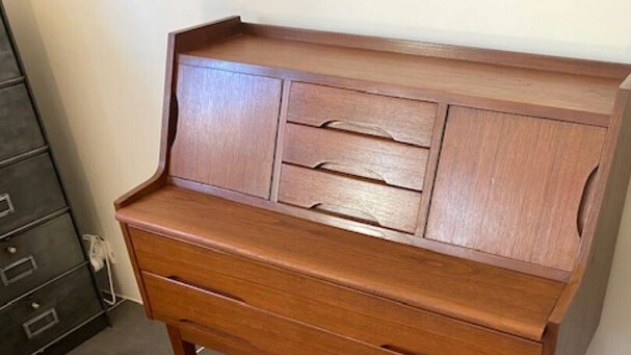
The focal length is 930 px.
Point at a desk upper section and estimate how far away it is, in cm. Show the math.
Position in the image: (397, 138)
Opposite edges: (168, 105), (609, 172)
Size in the image = sqrt((609 - 168)**2 + (172 - 105)**2) = 446 px
Actual size ~ 93.9 cm
Depth = focal length * actual size / size in the image = 930 * 93.9 / 446 = 195.8 cm
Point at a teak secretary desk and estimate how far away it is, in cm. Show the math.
Position in the image: (390, 226)
Opposite edges: (161, 163), (606, 280)
Size in the image = sqrt((606 - 161)**2 + (280 - 163)**2) = 460 px
Actual size ~ 96.1 cm
Depth = focal length * actual size / size in the image = 930 * 96.1 / 460 = 194.3 cm
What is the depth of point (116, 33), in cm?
254.8
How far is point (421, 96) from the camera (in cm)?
189.4
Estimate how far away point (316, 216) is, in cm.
201.8
